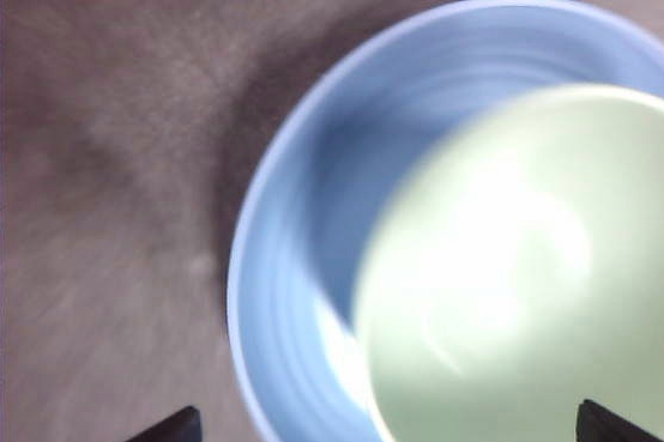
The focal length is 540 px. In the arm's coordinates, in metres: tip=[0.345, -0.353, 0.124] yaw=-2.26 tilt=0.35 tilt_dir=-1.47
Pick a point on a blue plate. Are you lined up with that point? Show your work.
Blue plate: pixel (436, 68)
Where the gripper would land: (336, 339)
Offset right in the picture ≈ 0.036 m
Offset up in the picture ≈ 0.100 m
Picture right, in the arm's axes = (cos(yaw), sin(yaw)) = (cos(-2.26), sin(-2.26)) = (-0.636, -0.772)
Picture up, in the arm's axes = (-sin(yaw), cos(yaw)) = (0.772, -0.636)
Move = offset right × picture right + offset up × picture up = 0.036 × (-0.636, -0.772) + 0.100 × (0.772, -0.636) = (0.054, -0.091) m
New position = tip + move = (0.345, -0.353) + (0.054, -0.091) = (0.399, -0.444) m
Length of the move = √(0.054² + (-0.091)²) = 0.106 m
Lined up (within 0.02 m)? 0.106 ≥ 0.02, so no
